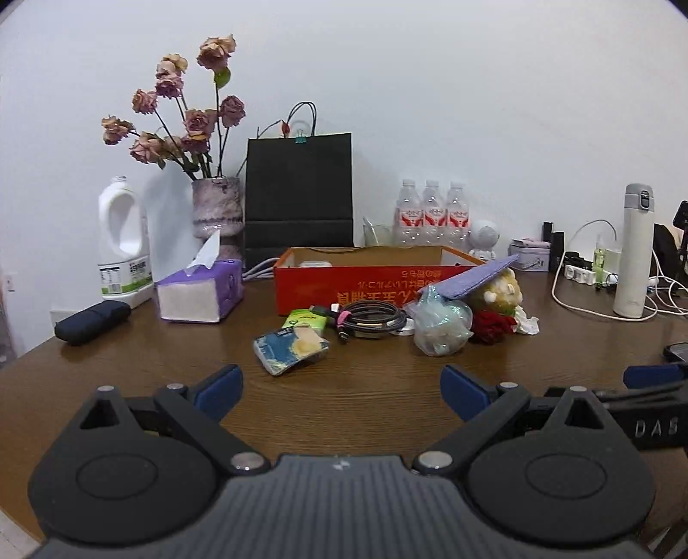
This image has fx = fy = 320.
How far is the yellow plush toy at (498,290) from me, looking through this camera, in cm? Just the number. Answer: 33.3
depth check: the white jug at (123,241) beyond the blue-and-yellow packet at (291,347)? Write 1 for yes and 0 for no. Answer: 1
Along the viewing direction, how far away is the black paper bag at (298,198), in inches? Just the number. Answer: 27.7
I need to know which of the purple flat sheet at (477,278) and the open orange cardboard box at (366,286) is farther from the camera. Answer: open orange cardboard box
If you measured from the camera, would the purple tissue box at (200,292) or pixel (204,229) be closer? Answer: purple tissue box at (200,292)
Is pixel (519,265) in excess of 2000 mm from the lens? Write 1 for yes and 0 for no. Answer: 0
